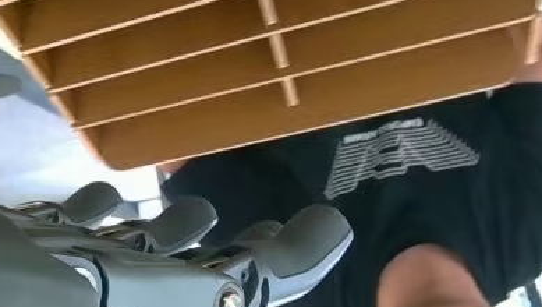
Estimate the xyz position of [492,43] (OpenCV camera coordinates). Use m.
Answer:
(0.091, -0.047, 0.267)

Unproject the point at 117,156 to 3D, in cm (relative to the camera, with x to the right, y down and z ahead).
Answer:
(-7.3, 0.2, 28.1)

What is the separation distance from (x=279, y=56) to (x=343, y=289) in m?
0.597

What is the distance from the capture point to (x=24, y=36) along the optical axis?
220 mm

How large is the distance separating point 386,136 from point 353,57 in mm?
598

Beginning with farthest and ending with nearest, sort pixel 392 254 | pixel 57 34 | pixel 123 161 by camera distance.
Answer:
pixel 392 254
pixel 123 161
pixel 57 34

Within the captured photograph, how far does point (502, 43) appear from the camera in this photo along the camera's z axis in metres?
0.267

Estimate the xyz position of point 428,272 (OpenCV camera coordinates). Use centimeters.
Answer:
(17.8, 13.6, 75.7)

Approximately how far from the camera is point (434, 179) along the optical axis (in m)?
0.819

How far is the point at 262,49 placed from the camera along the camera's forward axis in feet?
0.829

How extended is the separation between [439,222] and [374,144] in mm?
124

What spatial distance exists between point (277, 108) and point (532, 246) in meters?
0.622

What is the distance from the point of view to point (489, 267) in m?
0.790

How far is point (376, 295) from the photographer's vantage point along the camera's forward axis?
789mm

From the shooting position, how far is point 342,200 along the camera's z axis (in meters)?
0.813

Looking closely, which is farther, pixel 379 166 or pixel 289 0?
pixel 379 166

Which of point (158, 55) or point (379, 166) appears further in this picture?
point (379, 166)

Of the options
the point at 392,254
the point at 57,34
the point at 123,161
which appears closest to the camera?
the point at 57,34

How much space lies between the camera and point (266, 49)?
0.253 metres

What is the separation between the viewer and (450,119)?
2.752ft

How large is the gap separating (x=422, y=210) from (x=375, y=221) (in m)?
0.060
